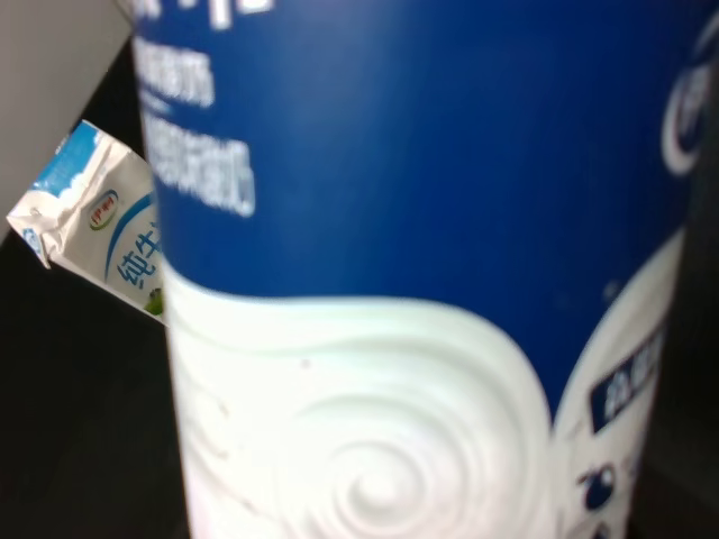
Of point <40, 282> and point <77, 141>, point <77, 141> is higher.
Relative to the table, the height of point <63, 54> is 16 millimetres.
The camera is 349 millimetres above the table.
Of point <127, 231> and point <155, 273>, point <127, 231> is higher.
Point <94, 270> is 75 millimetres above the table.
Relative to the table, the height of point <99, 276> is 70 millimetres.
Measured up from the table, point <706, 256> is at 0 millimetres.
